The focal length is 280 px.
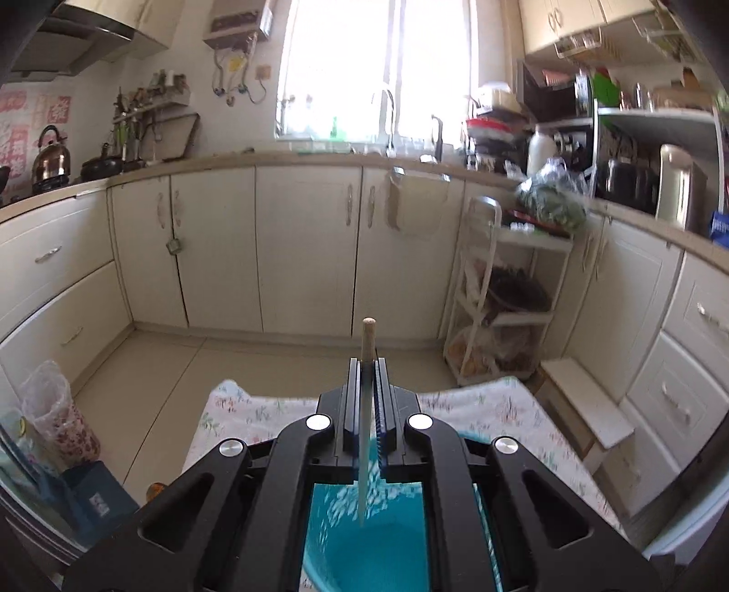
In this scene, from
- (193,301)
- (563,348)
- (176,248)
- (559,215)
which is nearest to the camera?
(559,215)

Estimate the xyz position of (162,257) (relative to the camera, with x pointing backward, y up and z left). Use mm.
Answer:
(-935, 158, 825)

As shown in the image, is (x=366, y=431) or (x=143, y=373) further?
(x=143, y=373)

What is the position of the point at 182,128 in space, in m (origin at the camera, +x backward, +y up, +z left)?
(-1.091, 0.913, 0.980)

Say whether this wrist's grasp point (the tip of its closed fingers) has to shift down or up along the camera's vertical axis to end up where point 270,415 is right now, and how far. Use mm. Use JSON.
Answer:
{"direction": "down", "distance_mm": 121}

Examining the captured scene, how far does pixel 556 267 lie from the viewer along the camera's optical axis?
858 mm

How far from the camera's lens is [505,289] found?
3.053ft

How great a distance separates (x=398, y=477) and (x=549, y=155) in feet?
4.084

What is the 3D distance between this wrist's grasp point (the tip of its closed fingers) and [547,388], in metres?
0.814

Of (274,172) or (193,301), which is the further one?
(193,301)

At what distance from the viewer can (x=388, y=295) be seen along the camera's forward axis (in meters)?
1.068

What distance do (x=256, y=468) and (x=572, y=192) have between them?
3.266 ft

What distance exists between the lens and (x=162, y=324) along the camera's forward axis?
3.512ft

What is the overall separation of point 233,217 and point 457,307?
889 mm

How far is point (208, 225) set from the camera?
2.974ft

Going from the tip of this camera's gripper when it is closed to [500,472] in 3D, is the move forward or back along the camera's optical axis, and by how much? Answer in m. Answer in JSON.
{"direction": "back", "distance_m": 0.077}

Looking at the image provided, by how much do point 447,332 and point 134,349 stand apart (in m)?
1.437

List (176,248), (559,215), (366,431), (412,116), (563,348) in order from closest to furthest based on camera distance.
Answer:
(366,431)
(559,215)
(563,348)
(176,248)
(412,116)

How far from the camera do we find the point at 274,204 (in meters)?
0.899

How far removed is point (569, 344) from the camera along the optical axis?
2.585ft

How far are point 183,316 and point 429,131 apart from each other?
156.2 cm

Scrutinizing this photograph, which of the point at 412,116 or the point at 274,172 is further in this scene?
the point at 412,116

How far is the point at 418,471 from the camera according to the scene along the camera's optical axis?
0.064 metres

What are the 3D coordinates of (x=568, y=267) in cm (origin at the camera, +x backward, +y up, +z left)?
(-79.7, 10.2, -73.1)

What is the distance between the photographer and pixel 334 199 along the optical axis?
0.906 metres

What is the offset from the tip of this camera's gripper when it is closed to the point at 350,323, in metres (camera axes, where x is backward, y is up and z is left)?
(-0.987, -0.076, 0.049)

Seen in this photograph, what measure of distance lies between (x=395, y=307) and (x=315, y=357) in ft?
1.245
